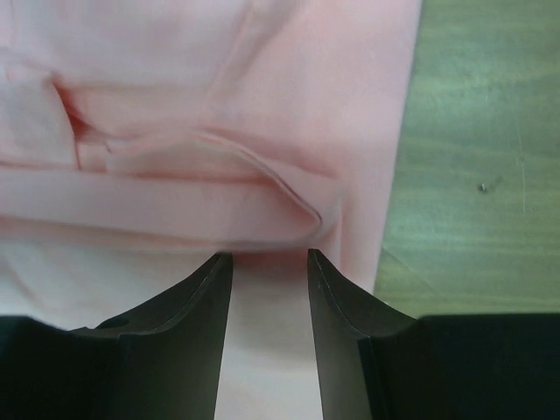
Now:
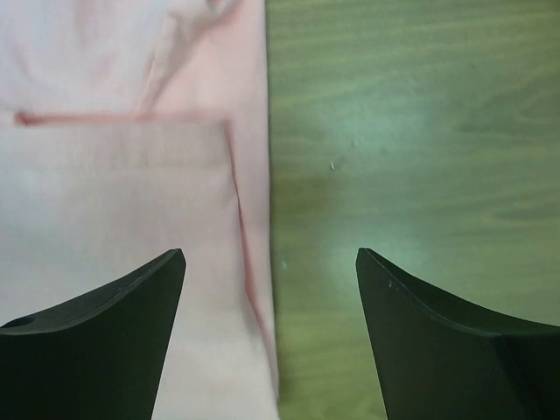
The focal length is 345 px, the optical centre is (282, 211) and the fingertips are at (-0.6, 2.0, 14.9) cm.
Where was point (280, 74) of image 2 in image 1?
[434, 42]
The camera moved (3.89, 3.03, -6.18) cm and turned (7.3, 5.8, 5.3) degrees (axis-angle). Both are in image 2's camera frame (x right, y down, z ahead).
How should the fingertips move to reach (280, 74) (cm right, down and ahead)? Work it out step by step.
In image 1: (434, 42)
Lens distortion: small
Corrected for the turn = (434, 42) rotated by (-7.3, -5.8, -5.3) degrees = (375, 88)
Disparity in x = 375 − 280 = 95 px
Pixels from centre = 375 − 282 = 93 px
Depth = (focal length × move right − pixels from centre × move ahead) / disparity = (345 × 3.89 − 93 × (-6.18)) / 95 = (1342.05 − (-574.74)) / 95 = 1916.79 / 95 = 20.2 cm
Right of the camera = (x − centre x) × depth / focal length = (280 − 282) × 20.2 / 345 = -0.1 cm
Down from the camera = (y − centre y) × depth / focal length = (74 − 211) × 20.2 / 345 = -8.0 cm
From the fingertips = (right, down, depth) − fingertips = (-0.1, -8.0, 20.2) − (-0.6, 2.0, 14.9) = (0.5, -10.0, 5.3) cm
Would the fingertips close on that exact spot? no
